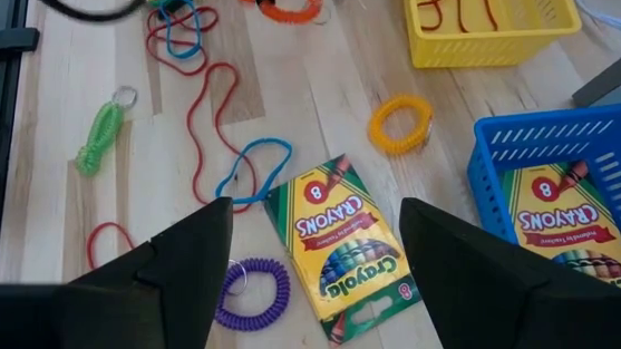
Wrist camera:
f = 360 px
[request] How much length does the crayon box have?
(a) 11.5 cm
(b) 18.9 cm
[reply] a
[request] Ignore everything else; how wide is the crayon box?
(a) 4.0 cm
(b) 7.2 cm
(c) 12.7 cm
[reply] b
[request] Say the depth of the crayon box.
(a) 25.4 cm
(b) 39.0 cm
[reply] a
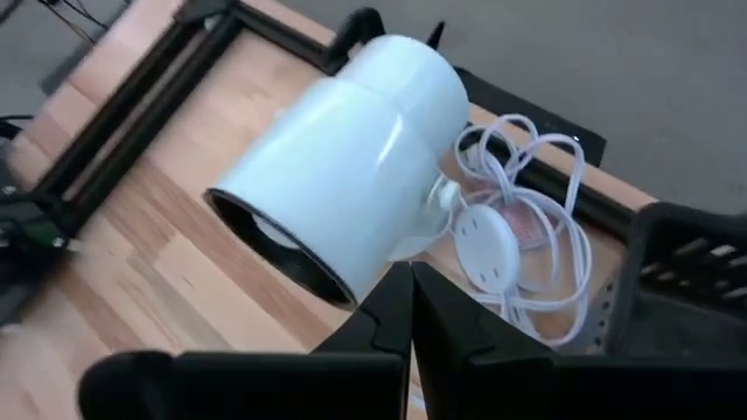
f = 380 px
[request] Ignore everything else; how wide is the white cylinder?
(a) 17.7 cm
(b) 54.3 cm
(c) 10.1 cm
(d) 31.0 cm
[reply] a
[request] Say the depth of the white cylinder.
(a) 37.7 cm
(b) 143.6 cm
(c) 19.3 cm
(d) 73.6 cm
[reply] c
